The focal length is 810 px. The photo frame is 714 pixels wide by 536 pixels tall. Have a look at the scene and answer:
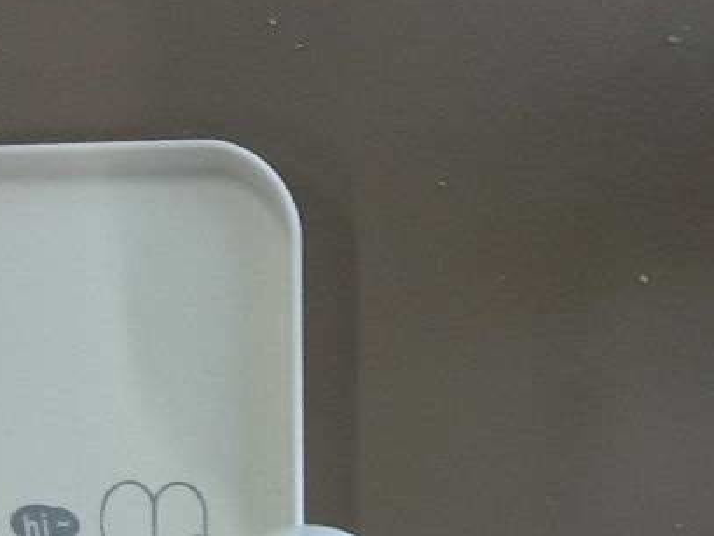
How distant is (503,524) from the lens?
26.8cm

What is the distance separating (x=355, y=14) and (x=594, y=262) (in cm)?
11.7

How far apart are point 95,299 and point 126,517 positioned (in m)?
0.08

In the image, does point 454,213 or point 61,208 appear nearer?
point 454,213

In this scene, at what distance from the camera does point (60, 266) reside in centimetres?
30.3

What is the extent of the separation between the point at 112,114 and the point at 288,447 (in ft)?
0.45

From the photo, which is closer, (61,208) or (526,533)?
(526,533)

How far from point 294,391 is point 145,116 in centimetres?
11.4

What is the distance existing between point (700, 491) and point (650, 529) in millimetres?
20

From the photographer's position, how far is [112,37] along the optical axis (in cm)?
30.1

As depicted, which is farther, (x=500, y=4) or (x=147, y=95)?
(x=147, y=95)

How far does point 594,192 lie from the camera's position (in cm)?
26.5

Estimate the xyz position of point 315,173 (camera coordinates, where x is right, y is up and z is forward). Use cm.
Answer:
(-1.5, 3.3, 28.4)

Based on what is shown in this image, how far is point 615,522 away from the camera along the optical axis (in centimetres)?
26.1

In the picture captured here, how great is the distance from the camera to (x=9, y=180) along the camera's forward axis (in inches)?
12.11

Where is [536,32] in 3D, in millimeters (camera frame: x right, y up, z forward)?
(59, 78, 270)

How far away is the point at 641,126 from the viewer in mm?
262

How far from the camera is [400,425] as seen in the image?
10.87 inches

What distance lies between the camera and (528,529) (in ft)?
0.87

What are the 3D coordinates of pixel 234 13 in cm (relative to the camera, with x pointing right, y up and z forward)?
(-4.3, 9.0, 29.2)

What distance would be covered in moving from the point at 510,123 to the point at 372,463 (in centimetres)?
12.5
